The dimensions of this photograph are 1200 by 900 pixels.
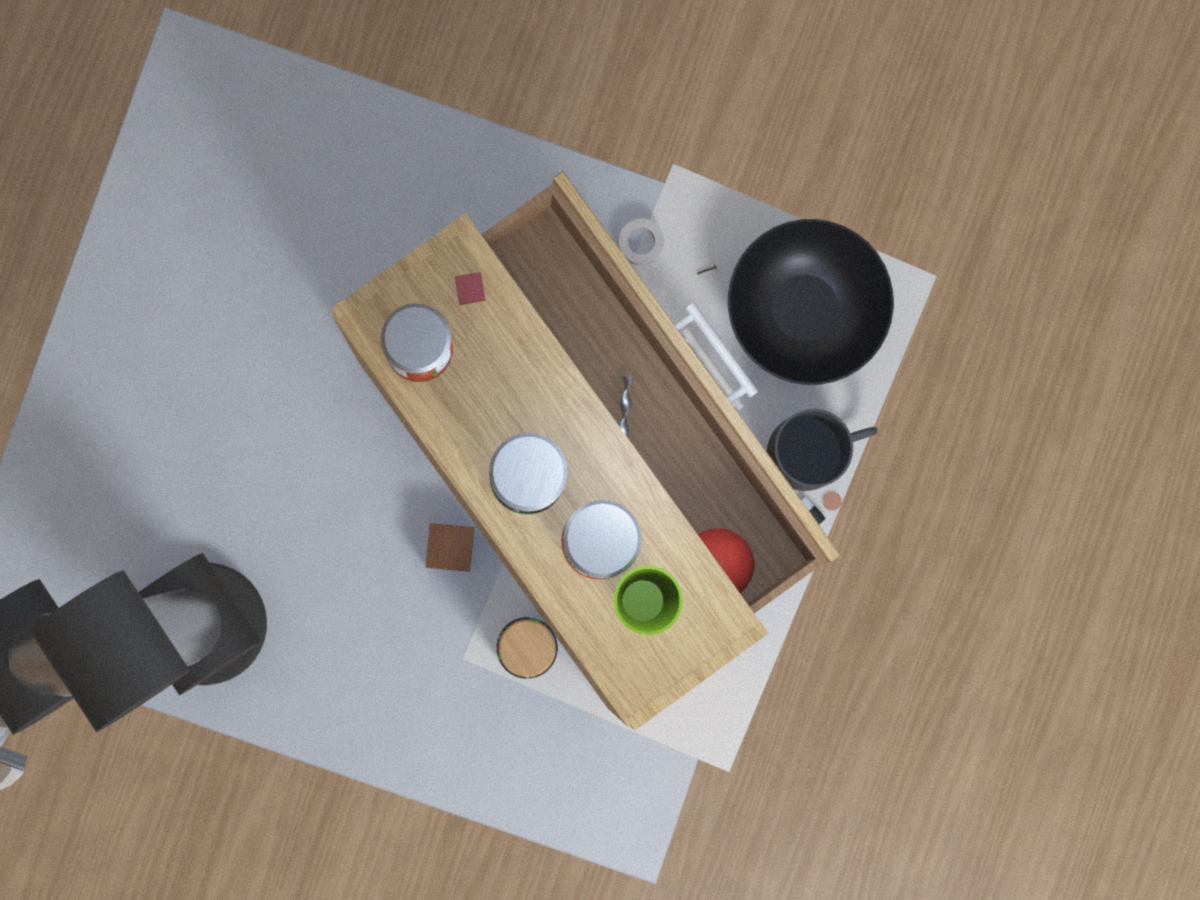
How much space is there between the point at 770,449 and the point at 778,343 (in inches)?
5.33

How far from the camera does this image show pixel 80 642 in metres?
2.94

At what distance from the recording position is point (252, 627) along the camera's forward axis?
3.40m

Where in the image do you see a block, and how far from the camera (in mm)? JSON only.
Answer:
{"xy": [470, 288], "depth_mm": 2999}

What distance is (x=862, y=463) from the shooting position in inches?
178.12

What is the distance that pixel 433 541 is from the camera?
3.54m

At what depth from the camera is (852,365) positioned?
140.48 inches

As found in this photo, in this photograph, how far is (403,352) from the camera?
289.7 centimetres

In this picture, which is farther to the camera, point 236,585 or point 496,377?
point 236,585

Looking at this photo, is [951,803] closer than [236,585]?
No

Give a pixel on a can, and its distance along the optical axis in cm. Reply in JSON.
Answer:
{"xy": [527, 473], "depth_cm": 290.7}

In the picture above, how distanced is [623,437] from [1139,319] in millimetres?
1720

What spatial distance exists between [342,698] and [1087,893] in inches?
55.70

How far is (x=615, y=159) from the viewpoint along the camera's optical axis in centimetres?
453.7

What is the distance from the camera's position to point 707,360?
3.53 metres

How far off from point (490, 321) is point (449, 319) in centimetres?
4.0

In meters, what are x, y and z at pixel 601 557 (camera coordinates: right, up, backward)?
(0.001, -0.101, -2.905)

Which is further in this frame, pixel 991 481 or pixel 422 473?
pixel 991 481

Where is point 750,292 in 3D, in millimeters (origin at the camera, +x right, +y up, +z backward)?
(176, 184, -3599)
